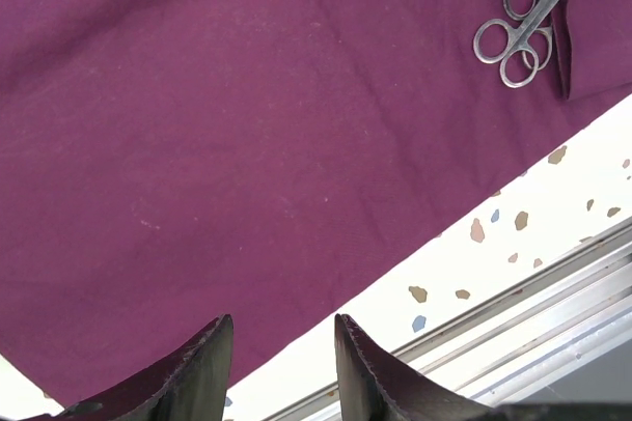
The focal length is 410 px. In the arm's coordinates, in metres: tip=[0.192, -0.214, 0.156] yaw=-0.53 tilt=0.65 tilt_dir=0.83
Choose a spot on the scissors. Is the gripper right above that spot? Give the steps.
Scissors: pixel (531, 20)
Going straight down, the gripper lands at: (259, 245)
Gap right in the image ≈ 0.193 m
Gap up in the image ≈ 0.159 m
Image right, in the arm's axes = (cos(yaw), sin(yaw)) = (cos(-0.53), sin(-0.53)) = (0.863, -0.506)
Image up, in the arm's axes = (-sin(yaw), cos(yaw)) = (0.506, 0.863)
Move = gap right × image right + gap up × image up = 0.193 × (0.863, -0.506) + 0.159 × (0.506, 0.863) = (0.247, 0.040) m
New position = tip + move = (0.192, -0.214) + (0.247, 0.040) = (0.439, -0.174) m
Length of the move = √(0.247² + 0.040²) = 0.250 m
Lined up (within 0.02 m)? 0.250 ≥ 0.02, so no
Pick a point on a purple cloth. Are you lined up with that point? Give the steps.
Purple cloth: pixel (183, 161)
Going straight down, the gripper lands at: (259, 245)
Gap right in the image ≈ -0.049 m
Gap up in the image ≈ 0.058 m
Image right, in the arm's axes = (cos(yaw), sin(yaw)) = (cos(-0.53), sin(-0.53)) = (0.863, -0.506)
Image up, in the arm's axes = (-sin(yaw), cos(yaw)) = (0.506, 0.863)
Move = gap right × image right + gap up × image up = -0.049 × (0.863, -0.506) + 0.058 × (0.506, 0.863) = (-0.013, 0.075) m
New position = tip + move = (0.192, -0.214) + (-0.013, 0.075) = (0.179, -0.139) m
Length of the move = √((-0.013)² + 0.075²) = 0.076 m
Lined up (within 0.02 m)? 0.076 ≥ 0.02, so no
